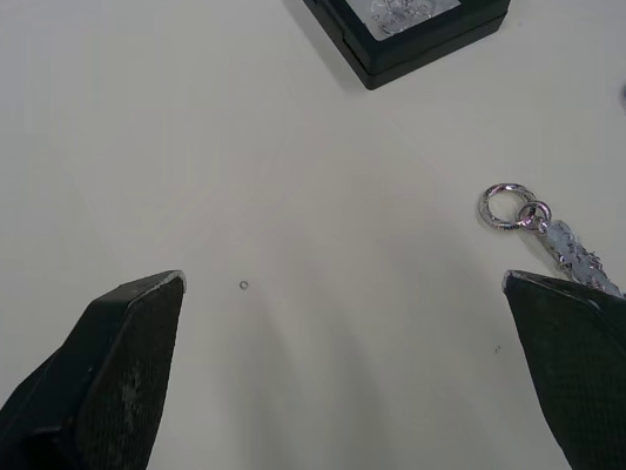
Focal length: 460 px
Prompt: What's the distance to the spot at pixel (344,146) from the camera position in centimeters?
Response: 19.7 cm.

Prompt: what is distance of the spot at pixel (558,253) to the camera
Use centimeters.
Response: 16.4 cm from the camera.

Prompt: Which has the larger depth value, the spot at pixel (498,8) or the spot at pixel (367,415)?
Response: The spot at pixel (498,8), I'd say.

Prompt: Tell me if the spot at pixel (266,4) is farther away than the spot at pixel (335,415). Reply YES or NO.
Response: YES

